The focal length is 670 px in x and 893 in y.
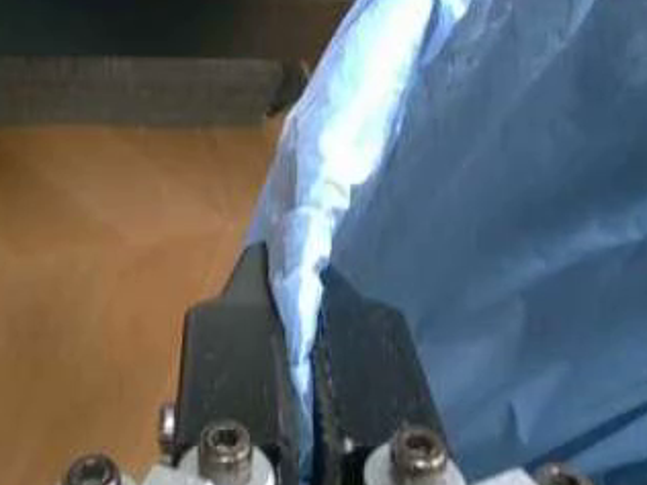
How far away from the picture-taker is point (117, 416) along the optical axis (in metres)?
0.94

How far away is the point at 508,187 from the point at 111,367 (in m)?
0.87

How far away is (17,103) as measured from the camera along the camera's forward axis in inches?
41.22

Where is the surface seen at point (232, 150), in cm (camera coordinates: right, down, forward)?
(-18.4, -13.6, 130.6)

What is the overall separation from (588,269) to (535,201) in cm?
2.8

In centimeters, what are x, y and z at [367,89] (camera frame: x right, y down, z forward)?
(0.7, -2.0, 12.2)

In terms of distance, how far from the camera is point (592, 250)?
0.684ft

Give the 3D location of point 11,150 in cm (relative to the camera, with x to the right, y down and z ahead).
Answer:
(-52.0, -11.6, 104.4)

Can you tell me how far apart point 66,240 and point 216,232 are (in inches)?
10.83

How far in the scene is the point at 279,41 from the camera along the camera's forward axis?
0.28 m

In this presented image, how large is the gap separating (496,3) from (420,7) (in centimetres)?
3.1

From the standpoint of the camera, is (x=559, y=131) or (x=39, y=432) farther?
(x=39, y=432)

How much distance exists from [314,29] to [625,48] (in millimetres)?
140

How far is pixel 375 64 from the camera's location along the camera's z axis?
0.406 ft

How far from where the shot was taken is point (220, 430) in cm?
8.7

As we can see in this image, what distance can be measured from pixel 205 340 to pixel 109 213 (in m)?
1.04

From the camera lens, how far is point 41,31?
8.73 inches

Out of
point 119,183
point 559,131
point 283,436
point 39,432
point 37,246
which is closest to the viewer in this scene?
point 283,436

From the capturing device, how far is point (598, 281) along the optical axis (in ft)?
0.70

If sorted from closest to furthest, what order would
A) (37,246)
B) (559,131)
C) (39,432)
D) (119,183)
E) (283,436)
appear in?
1. (283,436)
2. (559,131)
3. (39,432)
4. (37,246)
5. (119,183)

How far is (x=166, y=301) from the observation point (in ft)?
3.52

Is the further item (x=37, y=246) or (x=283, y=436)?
(x=37, y=246)

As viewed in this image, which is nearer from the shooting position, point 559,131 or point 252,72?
point 559,131
